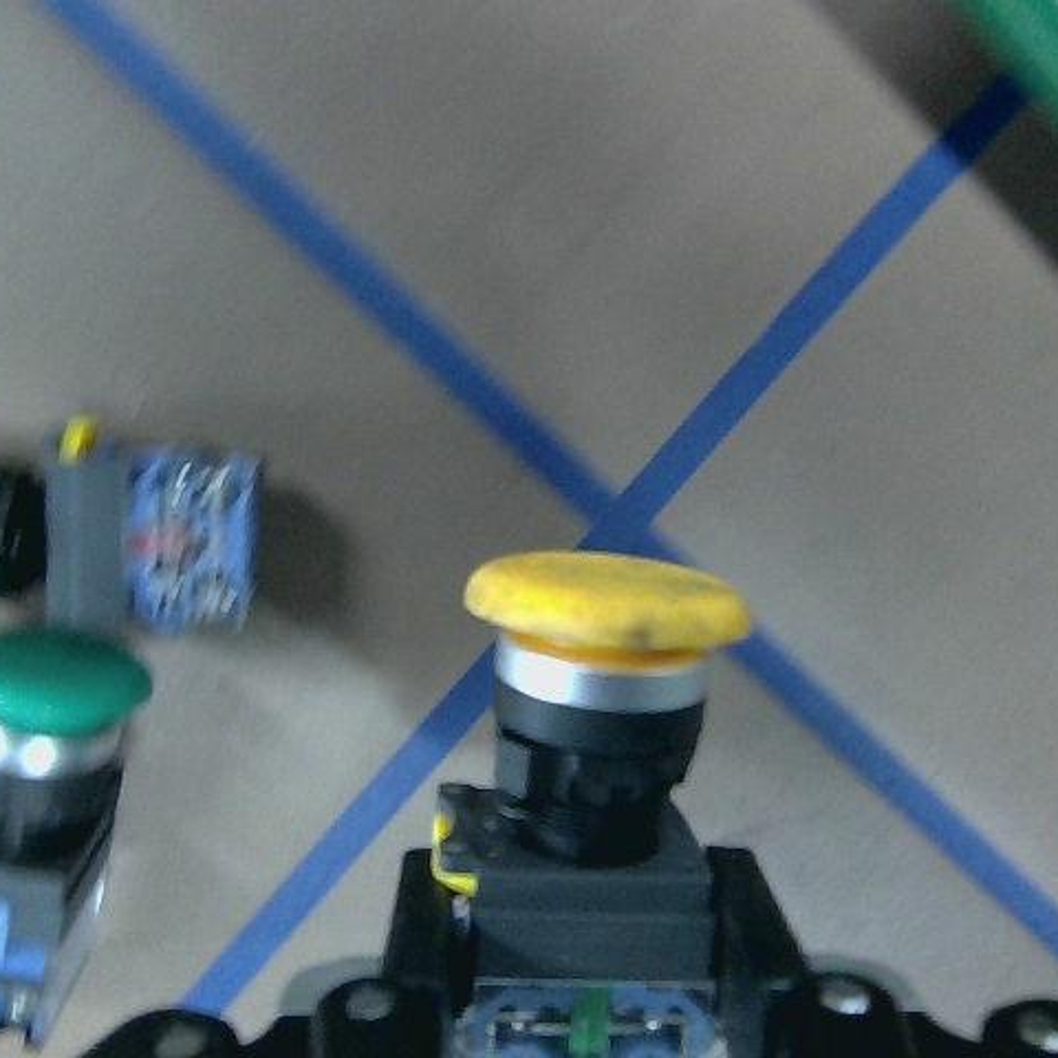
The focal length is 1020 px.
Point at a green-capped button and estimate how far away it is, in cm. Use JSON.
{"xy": [45, 682], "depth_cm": 18.9}
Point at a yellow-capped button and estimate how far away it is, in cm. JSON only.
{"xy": [574, 605], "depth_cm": 13.4}
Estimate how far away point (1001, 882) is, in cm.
26.0
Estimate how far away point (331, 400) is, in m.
0.225
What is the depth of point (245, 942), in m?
0.239
